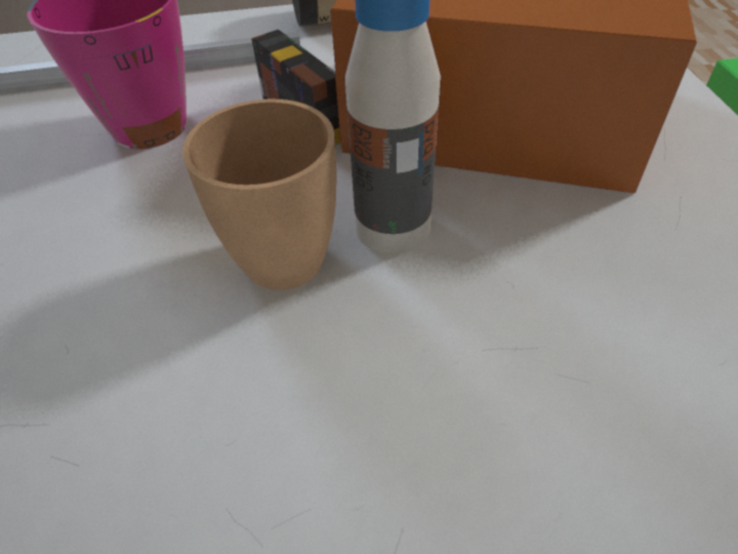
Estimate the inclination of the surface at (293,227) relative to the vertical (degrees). 5
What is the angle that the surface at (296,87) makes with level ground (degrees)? 90
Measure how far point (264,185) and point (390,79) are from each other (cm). 7
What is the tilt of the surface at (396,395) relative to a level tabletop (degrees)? 0
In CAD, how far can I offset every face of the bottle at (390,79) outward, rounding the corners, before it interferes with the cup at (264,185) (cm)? 1
